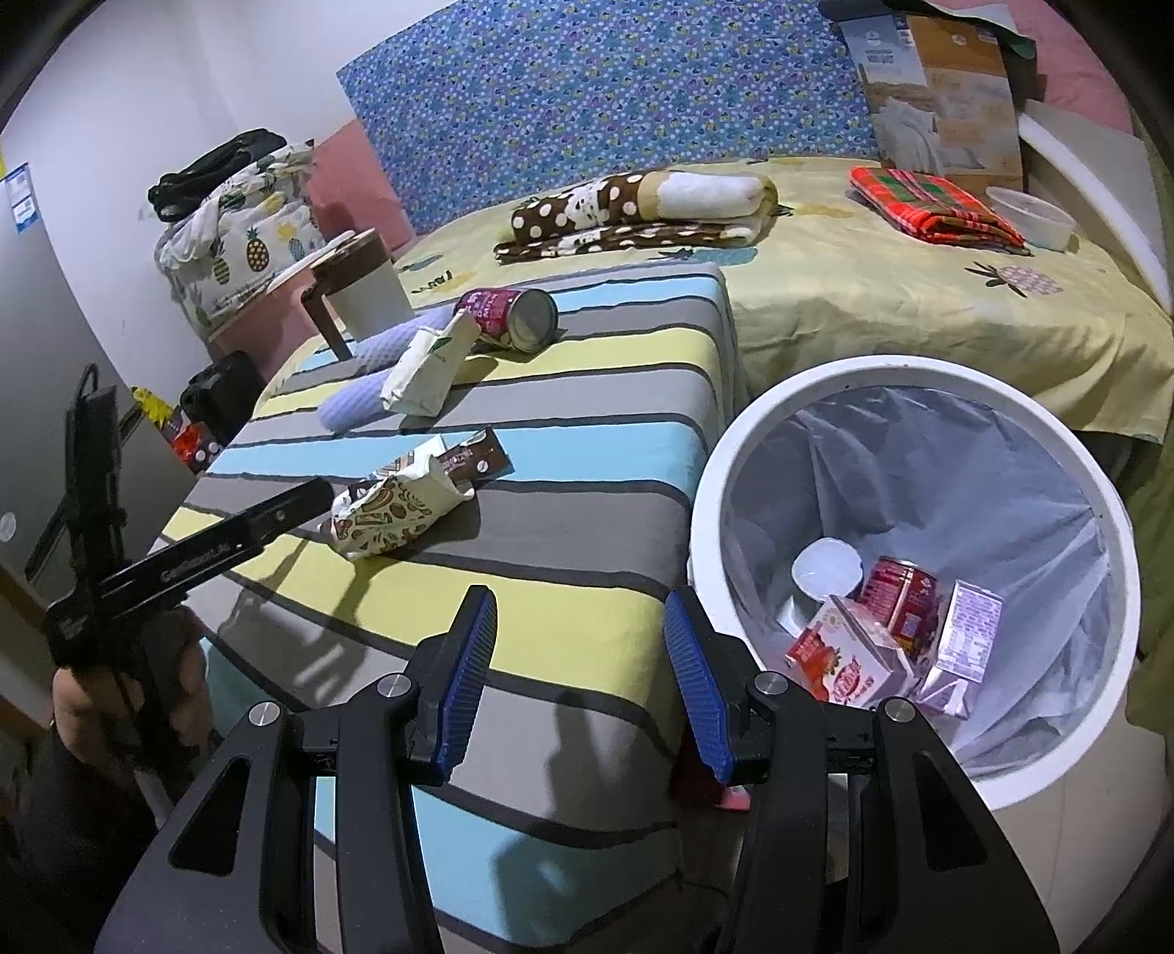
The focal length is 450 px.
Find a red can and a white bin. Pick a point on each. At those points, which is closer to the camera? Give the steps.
Red can: pixel (519, 319), depth ≈ 32.4 cm
White bin: pixel (927, 461), depth ≈ 22.5 cm
Depths: 22.5 < 32.4
Closer to the camera: white bin
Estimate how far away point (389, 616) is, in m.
0.206
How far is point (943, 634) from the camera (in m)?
0.165
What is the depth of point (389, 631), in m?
0.199
